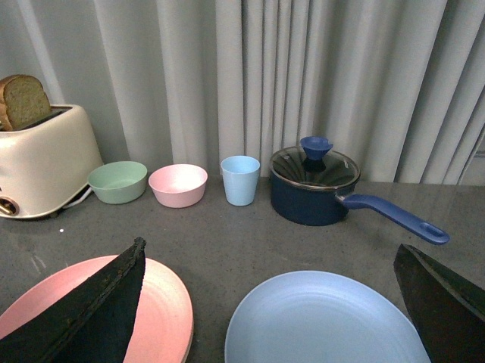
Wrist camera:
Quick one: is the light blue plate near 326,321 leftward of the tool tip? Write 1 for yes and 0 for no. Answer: 0
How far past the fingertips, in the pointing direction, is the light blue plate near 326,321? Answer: Around 0.165 m.
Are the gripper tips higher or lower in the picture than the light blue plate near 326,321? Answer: Higher.
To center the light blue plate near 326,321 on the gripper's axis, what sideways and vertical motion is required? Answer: Right by 0.097 m, down by 0.269 m.
